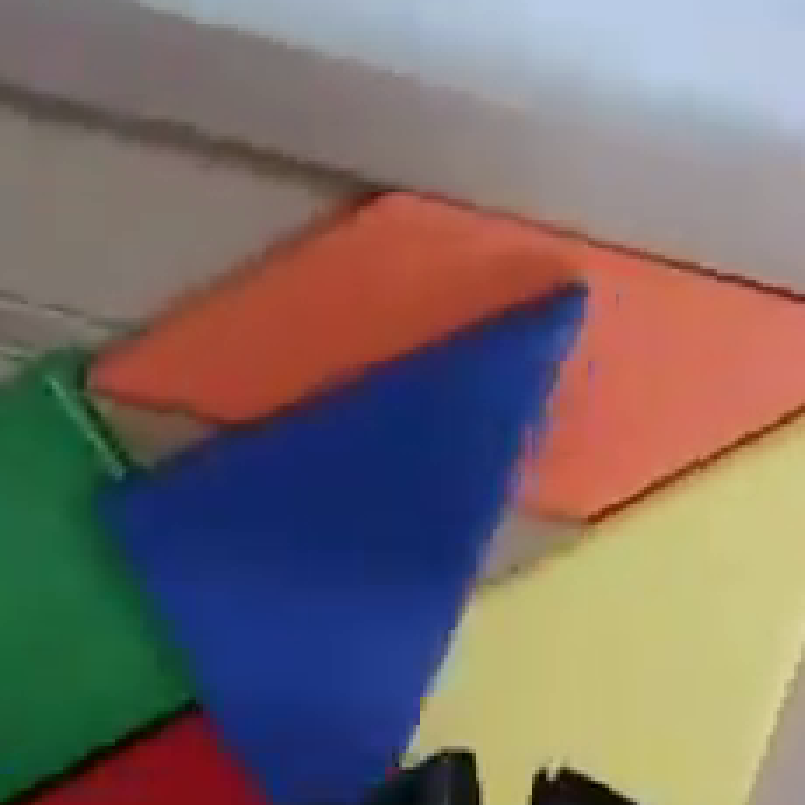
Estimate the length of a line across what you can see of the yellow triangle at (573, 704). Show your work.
Physical size ≈ 3.2 cm
Endpoints: (445, 658), (758, 770)
Size in pixels = √((758 − 445)² + (770 − 658)²) = 332 px
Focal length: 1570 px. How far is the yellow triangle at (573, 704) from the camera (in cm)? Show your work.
Depth = focal length × physical size ÷ size in pixels = 1570 × 3.2 ÷ 332 = 15.1 cm
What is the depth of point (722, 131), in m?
0.14
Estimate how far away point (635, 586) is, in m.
0.15
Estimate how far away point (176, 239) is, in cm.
14.1
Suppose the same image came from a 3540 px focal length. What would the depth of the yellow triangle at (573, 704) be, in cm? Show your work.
Depth = focal length × physical size ÷ size in pixels = 3540 × 3.2 ÷ 332 = 34.1 cm
